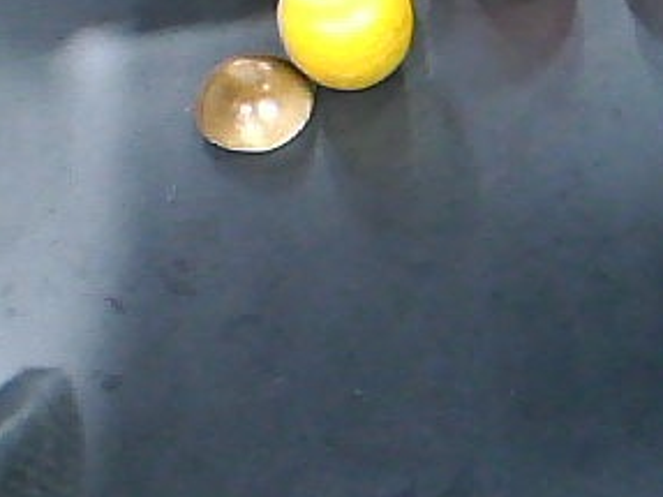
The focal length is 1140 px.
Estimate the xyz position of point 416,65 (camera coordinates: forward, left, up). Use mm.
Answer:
(699, -53, 113)

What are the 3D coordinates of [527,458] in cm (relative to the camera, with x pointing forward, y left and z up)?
(53.5, -9.2, -9.8)

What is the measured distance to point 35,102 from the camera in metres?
0.76

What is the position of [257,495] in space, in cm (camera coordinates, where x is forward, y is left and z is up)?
(55.8, 3.4, -11.6)

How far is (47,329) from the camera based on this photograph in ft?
2.13

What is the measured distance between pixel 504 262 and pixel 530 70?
0.460 ft

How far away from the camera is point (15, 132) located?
2.454 feet

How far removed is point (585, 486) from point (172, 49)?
0.41 meters

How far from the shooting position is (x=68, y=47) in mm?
788

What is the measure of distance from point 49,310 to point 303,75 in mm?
204

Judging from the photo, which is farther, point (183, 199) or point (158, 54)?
point (158, 54)

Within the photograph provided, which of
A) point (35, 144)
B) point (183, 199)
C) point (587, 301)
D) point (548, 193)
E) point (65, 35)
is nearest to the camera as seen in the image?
point (587, 301)

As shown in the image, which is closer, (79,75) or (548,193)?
(548,193)

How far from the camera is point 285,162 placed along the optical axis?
2.222 feet

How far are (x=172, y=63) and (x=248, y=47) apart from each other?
0.166 ft

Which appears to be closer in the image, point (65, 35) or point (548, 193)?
point (548, 193)

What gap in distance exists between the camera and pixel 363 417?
1.864 feet

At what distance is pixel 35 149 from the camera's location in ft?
2.41

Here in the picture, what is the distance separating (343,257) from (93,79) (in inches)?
9.46

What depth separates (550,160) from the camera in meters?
0.63

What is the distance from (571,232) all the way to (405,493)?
164 mm

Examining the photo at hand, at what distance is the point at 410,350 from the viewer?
22.94 inches

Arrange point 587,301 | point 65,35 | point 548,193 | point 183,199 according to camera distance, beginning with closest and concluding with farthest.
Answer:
1. point 587,301
2. point 548,193
3. point 183,199
4. point 65,35
